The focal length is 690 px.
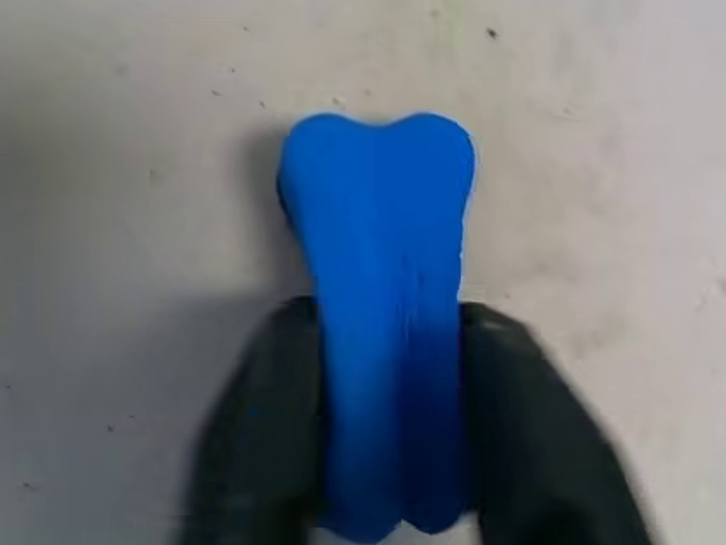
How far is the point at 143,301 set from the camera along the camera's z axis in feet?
0.43

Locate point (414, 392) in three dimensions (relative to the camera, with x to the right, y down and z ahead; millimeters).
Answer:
(8, 20, 113)

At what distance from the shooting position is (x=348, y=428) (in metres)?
0.11

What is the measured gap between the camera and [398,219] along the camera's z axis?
4.46 inches

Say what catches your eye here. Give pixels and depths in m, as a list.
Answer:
- small blue eraser [377,257]: 0.111 m

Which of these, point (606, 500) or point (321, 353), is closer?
point (606, 500)

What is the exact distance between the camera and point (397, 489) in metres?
0.11

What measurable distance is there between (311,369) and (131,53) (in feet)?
0.24

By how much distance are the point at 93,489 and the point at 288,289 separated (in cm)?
5.2

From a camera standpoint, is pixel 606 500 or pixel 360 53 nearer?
pixel 606 500

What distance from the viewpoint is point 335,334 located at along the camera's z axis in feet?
0.38

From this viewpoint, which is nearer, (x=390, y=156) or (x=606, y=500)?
(x=606, y=500)

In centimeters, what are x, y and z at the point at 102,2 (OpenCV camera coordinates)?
(-5.2, -5.4, 13.5)

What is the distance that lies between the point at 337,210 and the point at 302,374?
27 mm

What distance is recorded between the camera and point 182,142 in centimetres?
13.4

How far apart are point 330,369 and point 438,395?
0.02m

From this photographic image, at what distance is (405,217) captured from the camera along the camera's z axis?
0.11 metres

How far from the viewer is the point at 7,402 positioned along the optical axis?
126 millimetres
